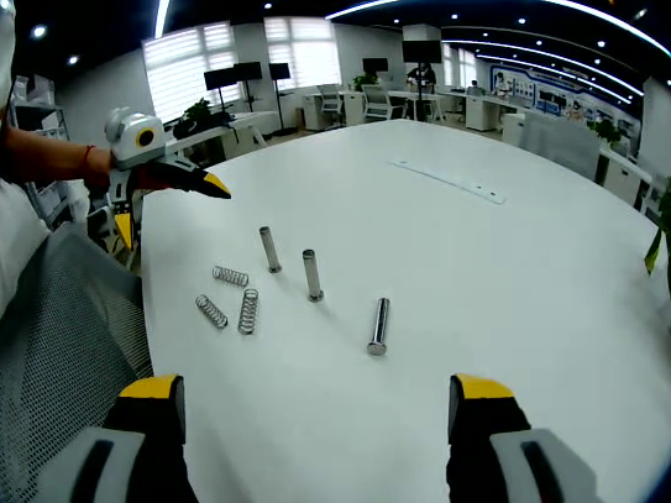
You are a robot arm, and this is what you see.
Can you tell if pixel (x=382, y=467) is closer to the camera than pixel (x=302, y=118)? yes
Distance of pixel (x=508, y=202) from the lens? approximately 42.3 centimetres
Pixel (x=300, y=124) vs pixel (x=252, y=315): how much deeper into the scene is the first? approximately 451.2 centimetres
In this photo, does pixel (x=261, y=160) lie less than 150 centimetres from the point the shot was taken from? yes
